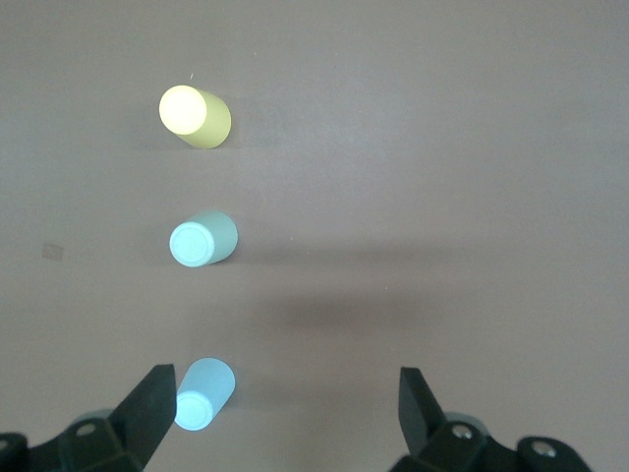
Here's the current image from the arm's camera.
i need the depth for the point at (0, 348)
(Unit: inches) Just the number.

23

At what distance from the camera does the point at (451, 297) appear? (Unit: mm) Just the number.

553

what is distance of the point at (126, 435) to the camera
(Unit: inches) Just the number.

4

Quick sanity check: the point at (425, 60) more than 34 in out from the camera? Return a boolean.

false

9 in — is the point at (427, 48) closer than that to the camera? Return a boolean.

false

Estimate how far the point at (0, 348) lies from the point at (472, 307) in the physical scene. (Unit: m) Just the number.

0.72

